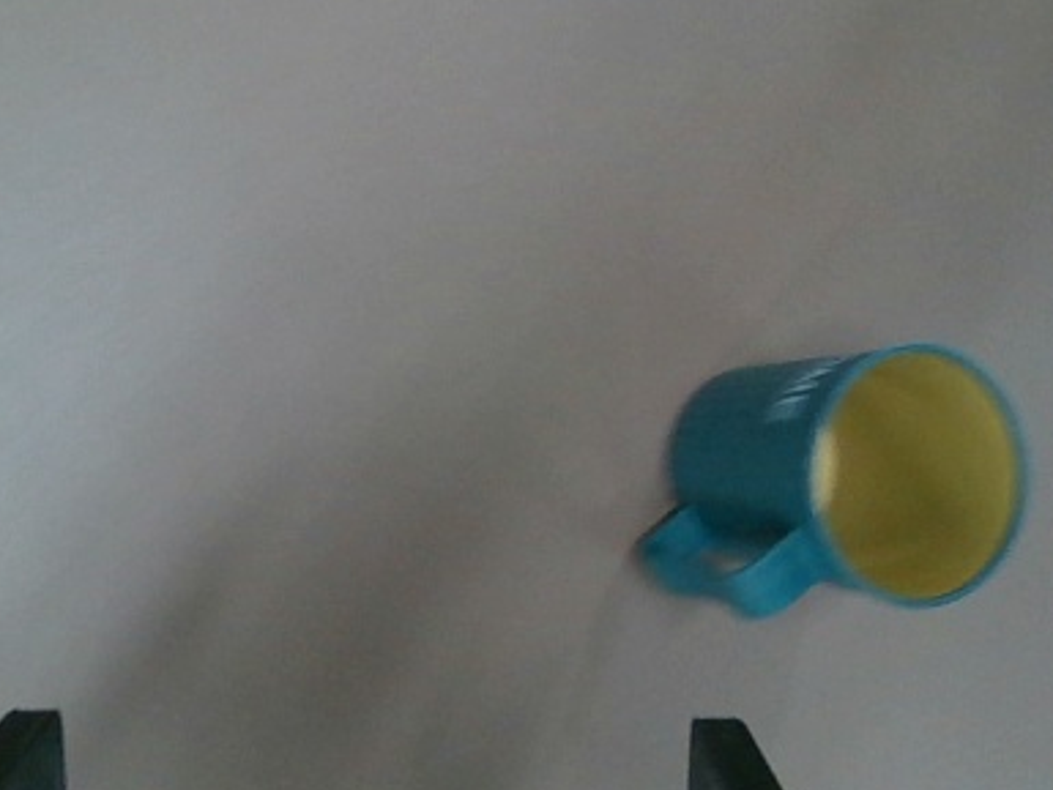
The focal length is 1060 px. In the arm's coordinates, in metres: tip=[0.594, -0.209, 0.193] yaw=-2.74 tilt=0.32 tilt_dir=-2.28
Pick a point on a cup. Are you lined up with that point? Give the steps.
Cup: pixel (857, 482)
Spot straight below the gripper: (250, 554)
Offset right in the image ≈ 0.228 m
Offset up in the image ≈ 0.016 m
Image right, in the arm's axes = (cos(yaw), sin(yaw)) = (cos(-2.74), sin(-2.74)) = (-0.920, -0.391)
Image up, in the arm's axes = (-sin(yaw), cos(yaw)) = (0.391, -0.920)
Move = offset right · image right + offset up · image up = 0.228 · (-0.920, -0.391) + 0.016 · (0.391, -0.920) = (-0.204, -0.104) m
Target = tip + move = (0.594, -0.209) + (-0.204, -0.104) = (0.390, -0.313) m
Length of the move = √((-0.204)² + (-0.104)²) = 0.229 m
Lined up (within 0.02 m)? 0.229 ≥ 0.02, so no
